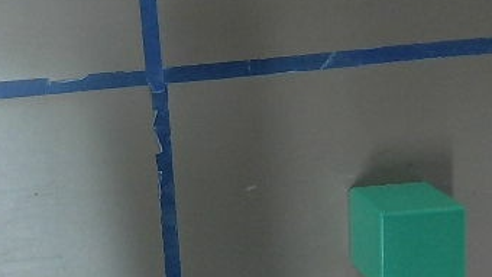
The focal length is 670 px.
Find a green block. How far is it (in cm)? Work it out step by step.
Location: (404, 225)
Edges: (350, 241), (465, 236)
Size in the image = √((465 - 350)² + (241 - 236)²) = 115 px
Physical size ≈ 6.5 cm
Depth = focal length × physical size / size in the image = 670 × 6.5 / 115 = 37.9 cm
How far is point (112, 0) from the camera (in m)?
0.39
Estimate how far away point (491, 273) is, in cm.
42.9
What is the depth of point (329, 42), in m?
0.40
